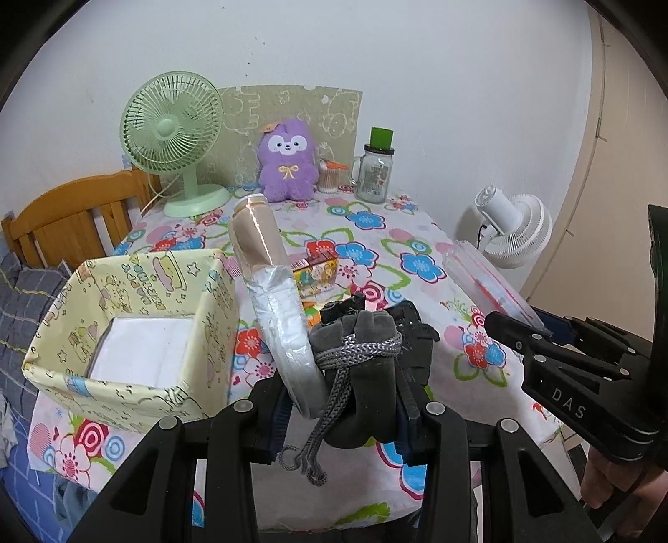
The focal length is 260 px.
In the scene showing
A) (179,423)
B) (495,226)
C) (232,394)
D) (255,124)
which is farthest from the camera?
(495,226)

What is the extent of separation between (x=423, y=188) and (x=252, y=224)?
2.615 ft

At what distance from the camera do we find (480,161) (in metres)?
0.707

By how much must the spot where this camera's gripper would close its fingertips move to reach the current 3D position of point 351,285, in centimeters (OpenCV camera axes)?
(2.1, -4.4, 22.6)

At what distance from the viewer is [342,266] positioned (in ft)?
1.272

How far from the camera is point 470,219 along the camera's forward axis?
867 mm

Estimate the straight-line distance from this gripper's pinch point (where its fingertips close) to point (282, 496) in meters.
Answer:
0.136

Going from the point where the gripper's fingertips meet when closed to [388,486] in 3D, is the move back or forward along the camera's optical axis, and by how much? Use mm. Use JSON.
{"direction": "forward", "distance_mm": 36}

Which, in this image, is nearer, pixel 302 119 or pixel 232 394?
pixel 232 394

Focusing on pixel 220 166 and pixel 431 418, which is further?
pixel 220 166

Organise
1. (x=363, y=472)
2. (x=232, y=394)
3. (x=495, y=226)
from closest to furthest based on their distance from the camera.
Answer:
(x=363, y=472)
(x=232, y=394)
(x=495, y=226)

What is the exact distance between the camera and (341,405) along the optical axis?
8.8 centimetres

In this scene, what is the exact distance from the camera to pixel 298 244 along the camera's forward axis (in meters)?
0.424

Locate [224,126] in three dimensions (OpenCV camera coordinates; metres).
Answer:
(-0.292, -0.430, 0.520)

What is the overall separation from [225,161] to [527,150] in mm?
1076

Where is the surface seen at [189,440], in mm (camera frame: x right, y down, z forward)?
(-48, 48, 63)

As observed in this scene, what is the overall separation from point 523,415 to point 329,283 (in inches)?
11.77

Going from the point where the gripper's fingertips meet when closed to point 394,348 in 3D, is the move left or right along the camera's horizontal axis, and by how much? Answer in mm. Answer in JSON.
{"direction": "right", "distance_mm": 21}

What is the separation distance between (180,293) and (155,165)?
33.6 centimetres

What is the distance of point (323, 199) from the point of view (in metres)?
0.590

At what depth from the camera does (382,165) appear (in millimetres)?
543

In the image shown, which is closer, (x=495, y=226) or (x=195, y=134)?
(x=195, y=134)

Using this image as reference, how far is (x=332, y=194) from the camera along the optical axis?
62.3 cm

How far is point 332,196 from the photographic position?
2.005 feet

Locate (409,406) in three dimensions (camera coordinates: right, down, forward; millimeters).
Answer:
(25, 39, 79)

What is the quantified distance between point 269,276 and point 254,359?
0.184 metres

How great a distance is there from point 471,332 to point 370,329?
0.915 feet
